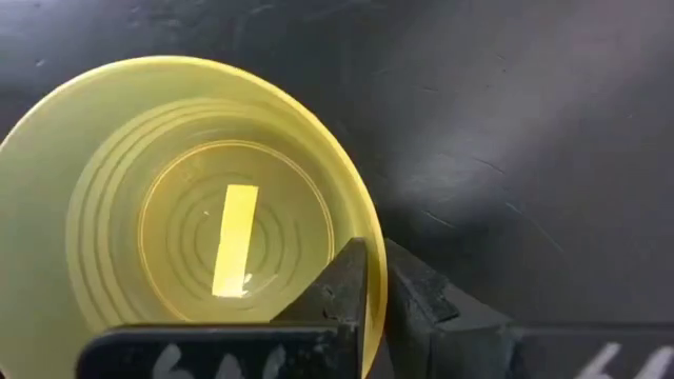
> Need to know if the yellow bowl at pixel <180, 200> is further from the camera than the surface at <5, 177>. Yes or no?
yes
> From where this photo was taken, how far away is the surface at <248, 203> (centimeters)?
~14.8 cm
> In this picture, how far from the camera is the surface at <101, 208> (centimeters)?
~13.6 cm
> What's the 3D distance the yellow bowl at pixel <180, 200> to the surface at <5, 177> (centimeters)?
~5.6 cm
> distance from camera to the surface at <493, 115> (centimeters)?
~12.9 cm
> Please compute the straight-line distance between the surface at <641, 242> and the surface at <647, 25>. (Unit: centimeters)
~8.1 cm
